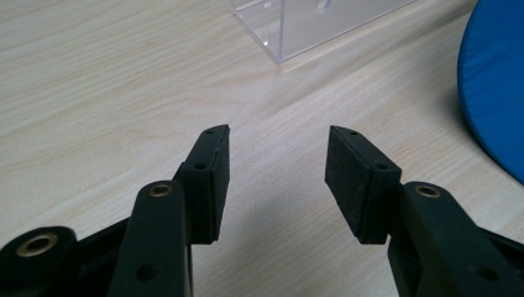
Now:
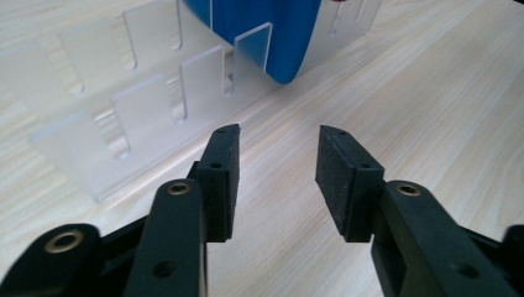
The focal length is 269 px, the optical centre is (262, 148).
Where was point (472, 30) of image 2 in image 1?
out of view
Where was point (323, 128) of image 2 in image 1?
on the gripper
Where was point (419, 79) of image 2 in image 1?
out of view
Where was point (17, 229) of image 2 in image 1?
[213, 76]
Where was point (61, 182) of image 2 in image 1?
[242, 45]
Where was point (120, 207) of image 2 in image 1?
[299, 70]
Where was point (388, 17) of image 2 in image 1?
out of view
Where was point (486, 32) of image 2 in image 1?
out of view
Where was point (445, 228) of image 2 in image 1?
on the gripper
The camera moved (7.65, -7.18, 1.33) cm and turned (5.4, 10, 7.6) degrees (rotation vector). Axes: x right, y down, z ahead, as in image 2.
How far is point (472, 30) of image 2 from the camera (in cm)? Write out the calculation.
In image 1: out of view, so can't triangulate
Depth by eye: about 30.7 cm
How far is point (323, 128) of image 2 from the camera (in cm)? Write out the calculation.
In image 1: it moves with the camera, so can't triangulate
Depth by eye: about 10.9 cm
